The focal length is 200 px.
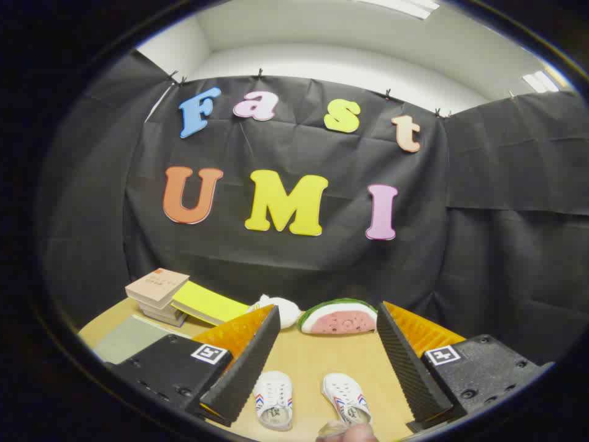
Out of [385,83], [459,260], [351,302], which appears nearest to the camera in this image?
[351,302]

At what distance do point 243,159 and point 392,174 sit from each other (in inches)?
30.39

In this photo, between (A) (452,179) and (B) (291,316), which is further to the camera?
(A) (452,179)

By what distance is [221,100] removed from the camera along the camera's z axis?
0.856 metres

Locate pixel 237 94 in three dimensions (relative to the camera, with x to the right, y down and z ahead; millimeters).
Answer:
(-376, -815, 860)

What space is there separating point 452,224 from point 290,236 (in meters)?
0.921

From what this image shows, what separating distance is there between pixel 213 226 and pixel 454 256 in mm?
1277

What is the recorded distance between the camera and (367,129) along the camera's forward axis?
927 mm

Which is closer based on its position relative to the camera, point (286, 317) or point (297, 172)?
point (286, 317)

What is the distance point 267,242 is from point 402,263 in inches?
28.19

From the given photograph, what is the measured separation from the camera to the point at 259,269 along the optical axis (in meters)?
0.868

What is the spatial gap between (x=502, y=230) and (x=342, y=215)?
0.825 metres

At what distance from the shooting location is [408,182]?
92.5 centimetres

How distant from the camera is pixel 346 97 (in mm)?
894

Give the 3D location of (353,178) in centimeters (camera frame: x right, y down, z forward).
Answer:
(28.2, -24.4, 92.3)

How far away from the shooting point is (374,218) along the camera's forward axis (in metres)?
0.919

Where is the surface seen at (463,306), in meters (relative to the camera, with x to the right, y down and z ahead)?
(0.856, 0.524, 0.650)

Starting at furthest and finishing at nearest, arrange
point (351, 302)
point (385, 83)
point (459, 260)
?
point (385, 83)
point (459, 260)
point (351, 302)

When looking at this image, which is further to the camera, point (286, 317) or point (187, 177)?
point (187, 177)

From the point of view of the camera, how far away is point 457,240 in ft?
2.680

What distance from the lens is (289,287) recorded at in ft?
2.866

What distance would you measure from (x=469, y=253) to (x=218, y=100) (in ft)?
5.554

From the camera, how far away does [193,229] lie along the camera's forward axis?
861mm
